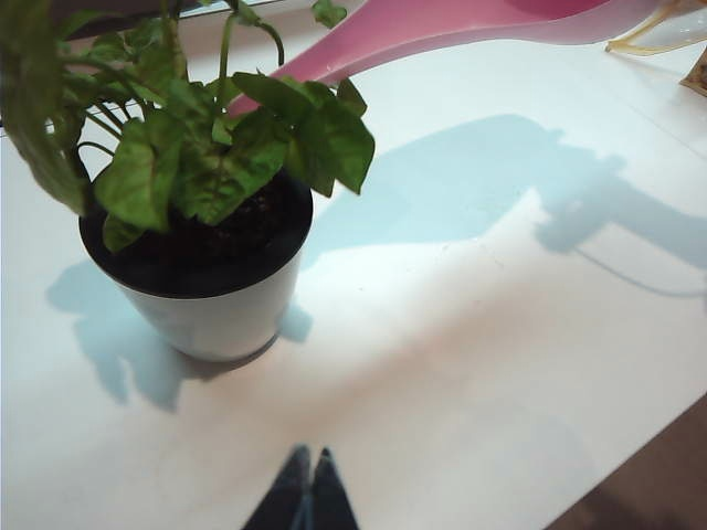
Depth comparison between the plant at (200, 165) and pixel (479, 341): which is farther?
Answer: pixel (479, 341)
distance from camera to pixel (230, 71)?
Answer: 60.6 cm
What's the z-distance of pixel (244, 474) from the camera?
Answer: 32.8 cm
